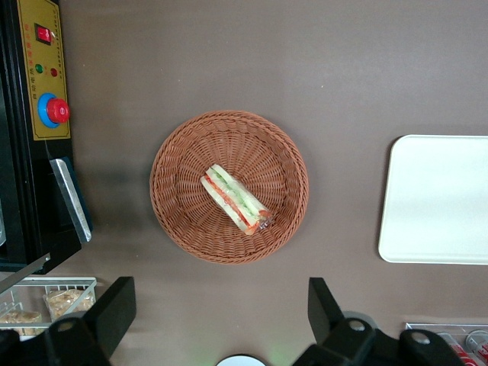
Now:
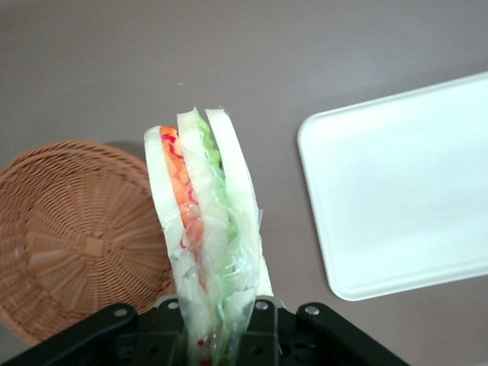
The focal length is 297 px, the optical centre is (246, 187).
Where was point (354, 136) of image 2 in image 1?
[428, 156]
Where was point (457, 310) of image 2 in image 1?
[451, 283]
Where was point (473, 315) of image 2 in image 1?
[459, 288]
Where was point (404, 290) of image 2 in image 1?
[423, 263]
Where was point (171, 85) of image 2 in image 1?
[316, 86]
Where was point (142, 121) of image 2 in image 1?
[285, 104]
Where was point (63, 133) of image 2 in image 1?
[226, 98]
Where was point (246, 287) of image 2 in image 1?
moved
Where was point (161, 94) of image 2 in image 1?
[306, 90]
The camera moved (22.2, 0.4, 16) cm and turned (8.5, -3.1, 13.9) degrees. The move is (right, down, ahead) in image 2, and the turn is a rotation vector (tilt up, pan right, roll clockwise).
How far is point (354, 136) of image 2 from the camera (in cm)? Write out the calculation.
Same point in image 1: (428, 156)
Lens distortion: small
With the camera's turn undone = (428, 156) rotated by (-8.5, 3.1, -13.9) degrees = (440, 154)
Shift in x = 440 − 354 = 86 px
Pixels from centre = 440 − 246 = 194 px
Depth = (focal length × move right − pixels from centre × move ahead) ÷ shift = (297 × 22.2 − 194 × 16) ÷ 86 = (6593.4 − 3104) ÷ 86 = 3489.4 ÷ 86 = 40.6 cm
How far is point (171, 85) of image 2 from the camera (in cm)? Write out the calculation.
Same point in image 1: (316, 86)
Lens distortion: small
With the camera's turn undone = (316, 86) rotated by (-8.5, 3.1, -13.9) degrees = (309, 117)
Shift in x = 309 − 171 = 138 px
Pixels from centre = 309 − 246 = 63 px
Depth = (focal length × move right − pixels from centre × move ahead) ÷ shift = (297 × 22.2 − 63 × 16) ÷ 138 = (6593.4 − 1008) ÷ 138 = 5585.4 ÷ 138 = 40.5 cm
